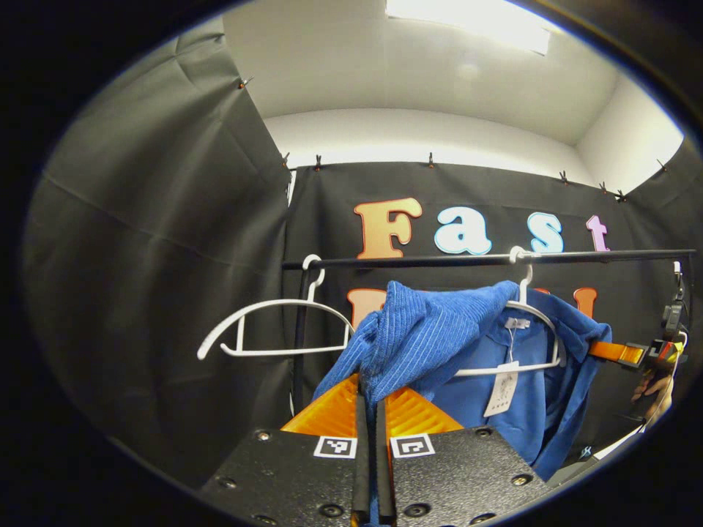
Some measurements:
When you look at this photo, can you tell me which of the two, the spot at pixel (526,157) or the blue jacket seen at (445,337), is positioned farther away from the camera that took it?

the spot at pixel (526,157)

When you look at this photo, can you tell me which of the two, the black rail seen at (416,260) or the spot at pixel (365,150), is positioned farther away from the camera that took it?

the spot at pixel (365,150)

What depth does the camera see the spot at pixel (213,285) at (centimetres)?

57.1 centimetres

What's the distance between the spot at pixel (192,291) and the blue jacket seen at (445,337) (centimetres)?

57.2 centimetres

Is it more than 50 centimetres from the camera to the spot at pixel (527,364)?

no

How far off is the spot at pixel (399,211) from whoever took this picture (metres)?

0.947 metres

